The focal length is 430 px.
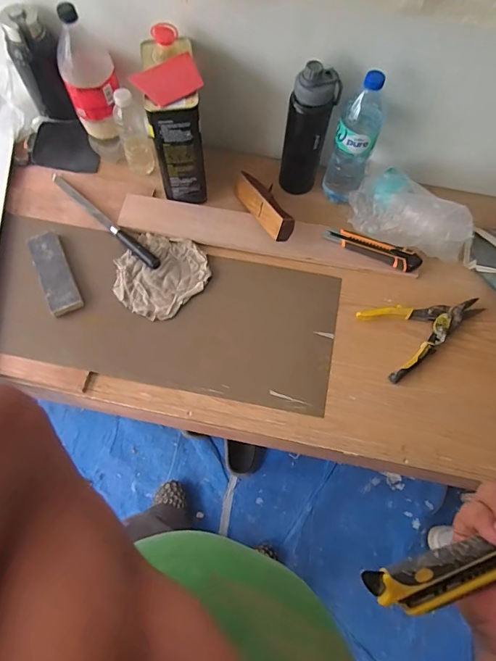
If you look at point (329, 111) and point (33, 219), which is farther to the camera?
point (33, 219)

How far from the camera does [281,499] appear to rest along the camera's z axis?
1301mm

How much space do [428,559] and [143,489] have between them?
118.5cm

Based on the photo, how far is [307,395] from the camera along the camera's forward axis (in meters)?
0.774

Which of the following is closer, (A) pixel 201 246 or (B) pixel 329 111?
(B) pixel 329 111

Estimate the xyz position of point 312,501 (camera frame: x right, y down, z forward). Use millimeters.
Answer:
(196, 521, 1304)

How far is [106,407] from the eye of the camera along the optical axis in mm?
765

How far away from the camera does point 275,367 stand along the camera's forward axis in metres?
0.791

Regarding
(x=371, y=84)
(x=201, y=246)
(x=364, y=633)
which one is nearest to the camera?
(x=371, y=84)

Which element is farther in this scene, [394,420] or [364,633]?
[364,633]

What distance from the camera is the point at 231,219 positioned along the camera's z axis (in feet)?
2.886

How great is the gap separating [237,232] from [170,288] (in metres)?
0.183

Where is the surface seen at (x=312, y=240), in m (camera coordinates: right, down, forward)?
(0.132, -0.184, 0.873)

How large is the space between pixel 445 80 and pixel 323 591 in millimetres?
1277

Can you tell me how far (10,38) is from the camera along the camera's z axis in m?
0.756

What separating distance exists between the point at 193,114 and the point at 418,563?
27.90 inches

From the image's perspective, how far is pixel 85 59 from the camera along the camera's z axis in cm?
76.0

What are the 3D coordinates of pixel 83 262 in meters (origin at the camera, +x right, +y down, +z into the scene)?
(-0.326, -0.134, 0.849)

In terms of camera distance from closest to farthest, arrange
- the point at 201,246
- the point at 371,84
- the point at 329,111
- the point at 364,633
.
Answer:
the point at 371,84 < the point at 329,111 < the point at 201,246 < the point at 364,633

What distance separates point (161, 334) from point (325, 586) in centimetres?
92.7

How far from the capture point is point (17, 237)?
85.7 centimetres

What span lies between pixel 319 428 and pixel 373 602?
770mm

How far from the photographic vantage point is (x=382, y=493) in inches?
51.43
